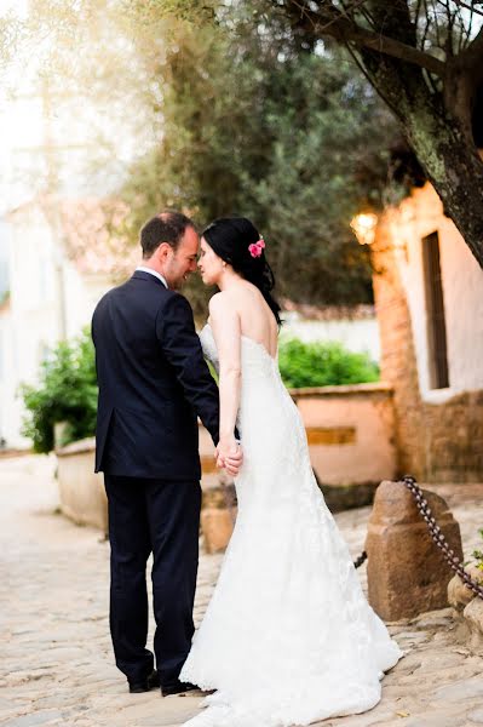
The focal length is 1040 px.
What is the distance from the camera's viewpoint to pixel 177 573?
4.32 metres

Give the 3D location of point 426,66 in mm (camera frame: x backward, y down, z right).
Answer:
(-5746, -1637, 1020)

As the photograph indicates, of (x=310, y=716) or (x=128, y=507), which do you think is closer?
(x=310, y=716)

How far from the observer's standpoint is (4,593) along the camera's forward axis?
8.21 meters

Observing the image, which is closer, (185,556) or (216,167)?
(185,556)

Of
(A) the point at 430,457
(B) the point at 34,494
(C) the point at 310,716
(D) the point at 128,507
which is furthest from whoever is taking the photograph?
(B) the point at 34,494

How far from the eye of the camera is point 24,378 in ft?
118

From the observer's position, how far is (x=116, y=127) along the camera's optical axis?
39.8 ft

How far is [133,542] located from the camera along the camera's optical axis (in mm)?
4484

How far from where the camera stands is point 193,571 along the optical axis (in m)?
4.37

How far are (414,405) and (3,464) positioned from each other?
15.0m

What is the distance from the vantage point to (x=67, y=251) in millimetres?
13703

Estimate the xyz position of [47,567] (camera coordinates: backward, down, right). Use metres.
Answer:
(-9.59, 1.88, -1.78)

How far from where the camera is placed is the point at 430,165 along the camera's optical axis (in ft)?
18.9

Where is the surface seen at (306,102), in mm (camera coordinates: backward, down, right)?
(-12906, -3227, 809)

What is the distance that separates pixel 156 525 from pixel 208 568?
3978 millimetres

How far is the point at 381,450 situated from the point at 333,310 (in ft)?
7.09

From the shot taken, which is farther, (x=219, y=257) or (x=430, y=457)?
(x=430, y=457)

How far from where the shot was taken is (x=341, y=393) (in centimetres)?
1365

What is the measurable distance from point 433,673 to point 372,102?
979cm

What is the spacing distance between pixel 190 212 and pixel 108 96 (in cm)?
168

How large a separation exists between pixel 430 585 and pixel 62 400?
987 cm

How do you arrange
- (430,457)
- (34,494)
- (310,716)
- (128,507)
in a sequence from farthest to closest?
(34,494) > (430,457) > (128,507) > (310,716)
